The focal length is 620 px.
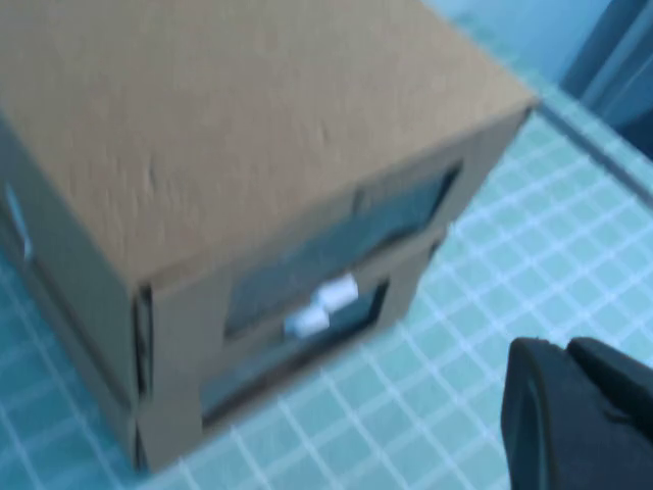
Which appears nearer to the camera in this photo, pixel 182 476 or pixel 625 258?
pixel 182 476

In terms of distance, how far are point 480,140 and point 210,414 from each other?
278 mm

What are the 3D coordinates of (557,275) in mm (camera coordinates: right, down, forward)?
(234, 25, 640)

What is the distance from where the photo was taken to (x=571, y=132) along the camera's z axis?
0.768 m

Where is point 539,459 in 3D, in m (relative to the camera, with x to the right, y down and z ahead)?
(0.032, 0.032, 0.095)

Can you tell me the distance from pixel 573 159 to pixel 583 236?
4.53 inches

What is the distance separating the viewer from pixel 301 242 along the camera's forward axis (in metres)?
0.311

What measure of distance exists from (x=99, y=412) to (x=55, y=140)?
0.888 ft

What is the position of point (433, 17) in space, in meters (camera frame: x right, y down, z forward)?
(0.066, -0.147, 0.394)

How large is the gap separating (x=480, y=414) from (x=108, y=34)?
41.2 centimetres

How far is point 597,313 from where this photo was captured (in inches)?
24.42

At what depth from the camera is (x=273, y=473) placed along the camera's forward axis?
486 millimetres

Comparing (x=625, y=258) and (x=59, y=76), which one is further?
(x=625, y=258)

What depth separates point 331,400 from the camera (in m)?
0.525

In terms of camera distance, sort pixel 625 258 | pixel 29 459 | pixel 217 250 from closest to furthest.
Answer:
pixel 217 250 → pixel 29 459 → pixel 625 258

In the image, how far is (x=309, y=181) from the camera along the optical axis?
0.303m

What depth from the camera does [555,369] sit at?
4.01 inches

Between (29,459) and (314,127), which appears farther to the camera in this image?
(29,459)

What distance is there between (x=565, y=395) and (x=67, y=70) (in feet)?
1.003

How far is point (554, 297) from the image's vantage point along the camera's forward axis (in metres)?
0.623

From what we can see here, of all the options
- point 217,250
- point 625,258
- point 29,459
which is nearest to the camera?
point 217,250

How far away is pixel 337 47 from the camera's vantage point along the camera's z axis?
36.3cm
